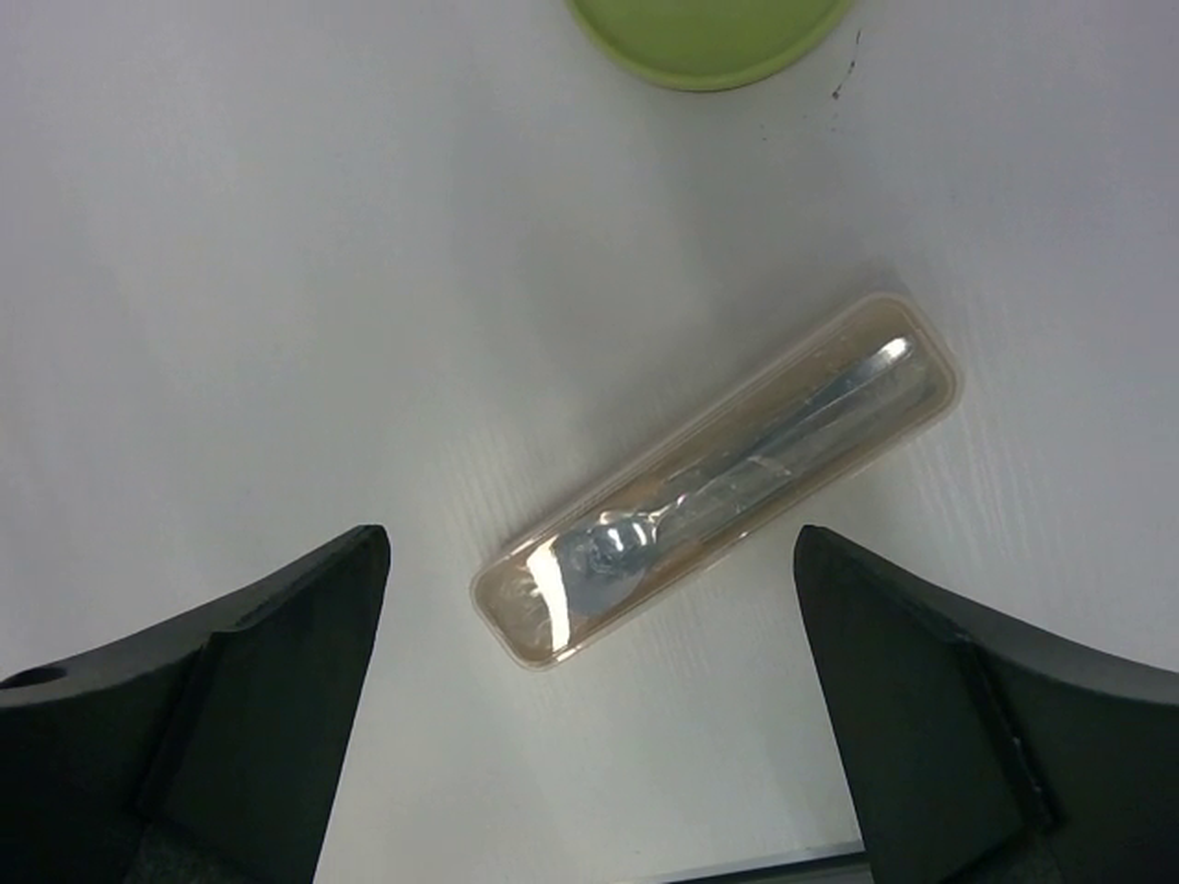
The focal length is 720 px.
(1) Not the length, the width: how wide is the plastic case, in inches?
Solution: 1.8 inches.
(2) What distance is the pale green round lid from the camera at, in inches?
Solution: 10.0 inches.
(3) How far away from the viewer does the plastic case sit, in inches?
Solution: 10.3 inches.
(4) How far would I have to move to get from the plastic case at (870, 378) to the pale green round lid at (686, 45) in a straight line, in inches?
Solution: 5.3 inches.
